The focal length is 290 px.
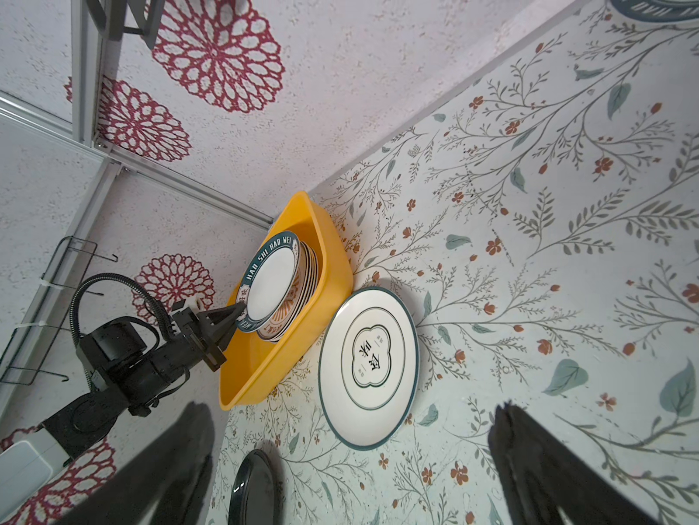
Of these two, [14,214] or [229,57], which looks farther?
[14,214]

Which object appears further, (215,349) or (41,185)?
(41,185)

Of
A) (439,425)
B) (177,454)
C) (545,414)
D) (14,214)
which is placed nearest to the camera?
(177,454)

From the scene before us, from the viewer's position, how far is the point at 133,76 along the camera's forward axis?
19.68 inches

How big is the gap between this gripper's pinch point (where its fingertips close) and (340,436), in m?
0.31

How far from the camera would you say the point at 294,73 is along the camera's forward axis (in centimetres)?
46.4

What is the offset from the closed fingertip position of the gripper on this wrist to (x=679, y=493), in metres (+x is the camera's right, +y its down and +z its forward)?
(0.191, 0.078, 0.072)

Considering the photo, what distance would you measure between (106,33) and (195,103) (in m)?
0.24

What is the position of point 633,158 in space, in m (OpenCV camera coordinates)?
(0.231, -0.079, 0.228)

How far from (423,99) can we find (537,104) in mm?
202

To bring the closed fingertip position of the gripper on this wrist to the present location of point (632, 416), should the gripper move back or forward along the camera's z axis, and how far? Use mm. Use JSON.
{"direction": "forward", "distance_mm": 94}

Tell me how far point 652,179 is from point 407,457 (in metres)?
0.32

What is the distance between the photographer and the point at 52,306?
55.0cm

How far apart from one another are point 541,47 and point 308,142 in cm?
40.6

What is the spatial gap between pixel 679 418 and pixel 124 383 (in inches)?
23.47

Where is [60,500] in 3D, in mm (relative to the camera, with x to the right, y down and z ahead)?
(-501, 386, 535)

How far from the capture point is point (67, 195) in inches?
24.18

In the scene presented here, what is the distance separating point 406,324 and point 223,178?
1.974 feet

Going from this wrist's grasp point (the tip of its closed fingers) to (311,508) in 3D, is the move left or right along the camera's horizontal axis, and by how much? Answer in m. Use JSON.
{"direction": "left", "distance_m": 0.050}

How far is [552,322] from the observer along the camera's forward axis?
24.0 cm

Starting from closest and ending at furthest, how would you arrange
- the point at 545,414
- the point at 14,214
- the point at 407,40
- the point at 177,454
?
the point at 177,454, the point at 545,414, the point at 407,40, the point at 14,214

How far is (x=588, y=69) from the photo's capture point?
0.28 metres

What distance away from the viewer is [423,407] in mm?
308

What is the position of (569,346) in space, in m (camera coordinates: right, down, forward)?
(0.174, 0.062, 0.227)

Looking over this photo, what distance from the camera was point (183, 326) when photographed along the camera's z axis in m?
0.48

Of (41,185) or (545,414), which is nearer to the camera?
(545,414)

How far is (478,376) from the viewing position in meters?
0.27
